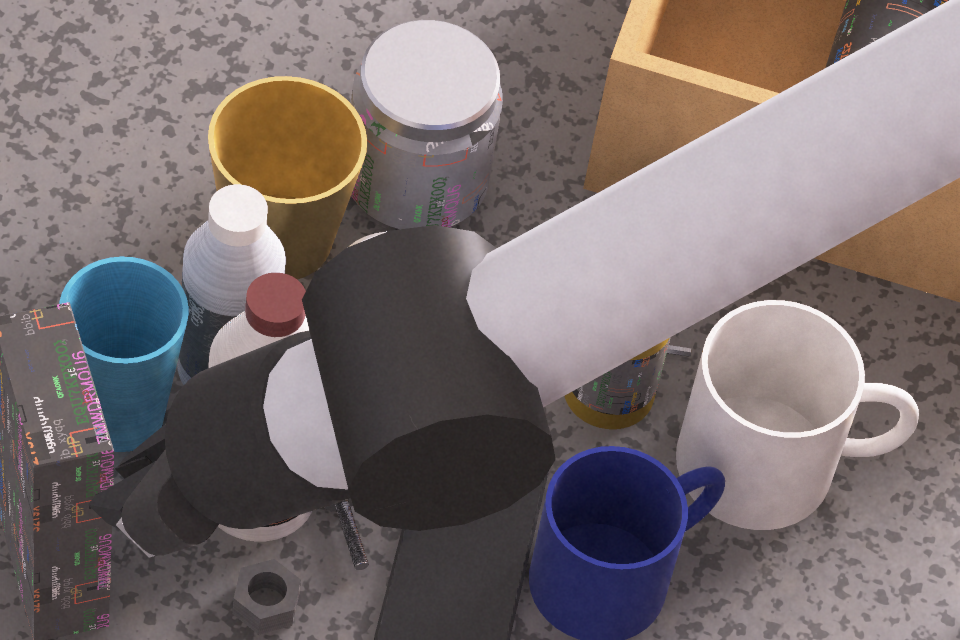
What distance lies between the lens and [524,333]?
132.6 centimetres

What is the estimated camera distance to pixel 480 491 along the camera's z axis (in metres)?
1.346

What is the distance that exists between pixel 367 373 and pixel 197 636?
0.565 m

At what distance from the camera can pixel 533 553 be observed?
1880 millimetres

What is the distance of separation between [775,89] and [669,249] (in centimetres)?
78.0

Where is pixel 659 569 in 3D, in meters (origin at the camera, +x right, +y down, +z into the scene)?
(0.092, 0.128, 1.830)

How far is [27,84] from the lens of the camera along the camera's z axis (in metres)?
2.046

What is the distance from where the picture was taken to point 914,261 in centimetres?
200.8

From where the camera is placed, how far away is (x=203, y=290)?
185.3cm

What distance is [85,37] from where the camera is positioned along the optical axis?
2069mm

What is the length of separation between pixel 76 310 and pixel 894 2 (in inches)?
20.47

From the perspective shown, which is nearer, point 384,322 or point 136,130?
point 384,322

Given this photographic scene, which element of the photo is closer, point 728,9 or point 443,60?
point 443,60

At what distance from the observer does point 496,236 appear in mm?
2019

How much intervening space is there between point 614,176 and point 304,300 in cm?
68.1

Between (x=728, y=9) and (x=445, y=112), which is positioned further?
(x=728, y=9)

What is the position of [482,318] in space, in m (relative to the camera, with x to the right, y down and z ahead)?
(0.001, -0.001, 1.327)
